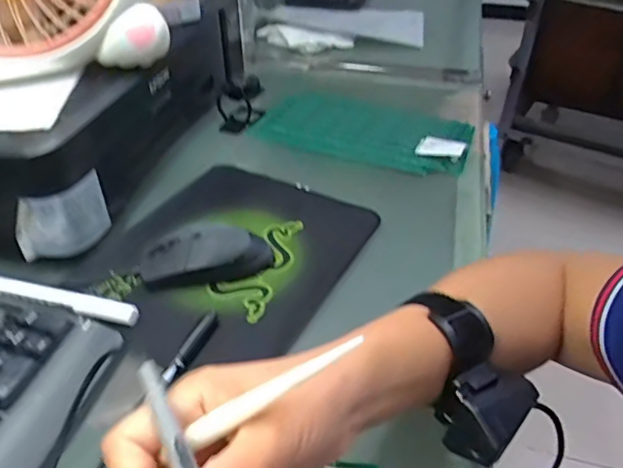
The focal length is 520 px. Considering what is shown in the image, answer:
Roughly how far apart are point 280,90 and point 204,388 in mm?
739

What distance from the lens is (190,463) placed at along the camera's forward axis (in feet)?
0.686

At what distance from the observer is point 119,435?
217 millimetres

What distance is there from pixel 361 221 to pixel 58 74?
312 mm

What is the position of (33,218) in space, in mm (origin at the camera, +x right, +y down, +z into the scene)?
(-230, -13, 431)

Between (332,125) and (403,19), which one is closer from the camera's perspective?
(332,125)

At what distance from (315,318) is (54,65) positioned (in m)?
0.319

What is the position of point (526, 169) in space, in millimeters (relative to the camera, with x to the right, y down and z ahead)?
(647, -195, 1569)

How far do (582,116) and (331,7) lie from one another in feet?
3.356

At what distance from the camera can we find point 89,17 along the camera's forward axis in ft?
1.491

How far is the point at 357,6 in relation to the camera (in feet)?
3.333

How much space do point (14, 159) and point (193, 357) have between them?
207 mm

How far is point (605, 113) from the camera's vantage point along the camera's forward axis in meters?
1.702

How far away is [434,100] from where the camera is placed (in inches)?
29.86

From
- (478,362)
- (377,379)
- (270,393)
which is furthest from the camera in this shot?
(478,362)

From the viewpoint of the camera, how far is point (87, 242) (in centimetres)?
46.9

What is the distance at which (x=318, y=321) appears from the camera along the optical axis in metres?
0.439

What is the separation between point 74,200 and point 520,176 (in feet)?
4.591

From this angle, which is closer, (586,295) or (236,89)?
(586,295)

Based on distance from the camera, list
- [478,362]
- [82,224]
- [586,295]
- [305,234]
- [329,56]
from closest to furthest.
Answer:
1. [478,362]
2. [586,295]
3. [82,224]
4. [305,234]
5. [329,56]

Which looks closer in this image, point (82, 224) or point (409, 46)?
point (82, 224)

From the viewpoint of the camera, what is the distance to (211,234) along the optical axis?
445mm

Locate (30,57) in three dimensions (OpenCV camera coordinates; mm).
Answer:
(-241, -151, 446)
